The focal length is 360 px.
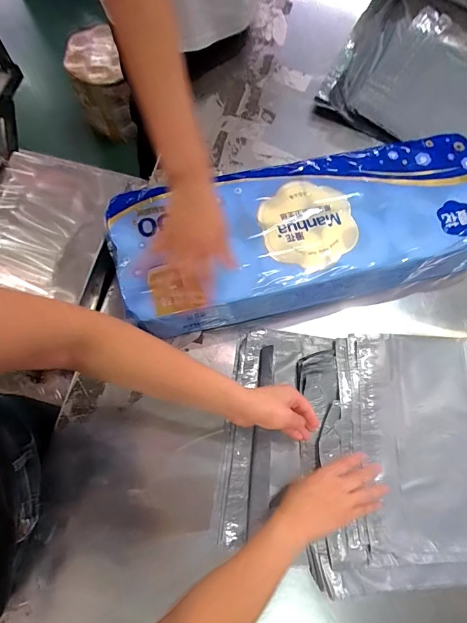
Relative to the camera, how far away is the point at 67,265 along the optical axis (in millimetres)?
567

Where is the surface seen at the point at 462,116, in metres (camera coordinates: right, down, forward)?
(0.477, -0.400, 0.789)

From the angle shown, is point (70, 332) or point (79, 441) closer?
point (70, 332)

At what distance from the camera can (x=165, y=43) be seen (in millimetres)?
396

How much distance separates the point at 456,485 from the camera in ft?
1.711

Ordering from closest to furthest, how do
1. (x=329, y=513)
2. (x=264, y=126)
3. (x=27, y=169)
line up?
(x=329, y=513) → (x=27, y=169) → (x=264, y=126)

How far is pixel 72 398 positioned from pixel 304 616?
54.4 cm

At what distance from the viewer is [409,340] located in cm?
58.8

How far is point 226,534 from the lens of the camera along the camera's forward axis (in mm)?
492

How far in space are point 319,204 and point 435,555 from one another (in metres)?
0.543

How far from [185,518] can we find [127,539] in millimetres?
91

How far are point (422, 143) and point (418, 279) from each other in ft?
0.706

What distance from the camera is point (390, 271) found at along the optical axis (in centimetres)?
56.7

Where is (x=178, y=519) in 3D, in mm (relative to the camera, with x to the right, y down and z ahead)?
(-82, 313, 507)

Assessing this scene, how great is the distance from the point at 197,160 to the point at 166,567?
54.7 centimetres

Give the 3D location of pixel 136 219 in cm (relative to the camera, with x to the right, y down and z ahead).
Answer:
(-13.8, -12.9, 53.7)

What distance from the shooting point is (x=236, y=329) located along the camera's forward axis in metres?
0.627

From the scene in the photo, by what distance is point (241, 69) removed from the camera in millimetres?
771

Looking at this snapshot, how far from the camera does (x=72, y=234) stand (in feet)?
1.883

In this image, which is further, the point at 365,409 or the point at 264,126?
the point at 264,126

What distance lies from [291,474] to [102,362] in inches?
13.43

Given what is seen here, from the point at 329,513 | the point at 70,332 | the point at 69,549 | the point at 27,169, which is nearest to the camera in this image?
the point at 70,332
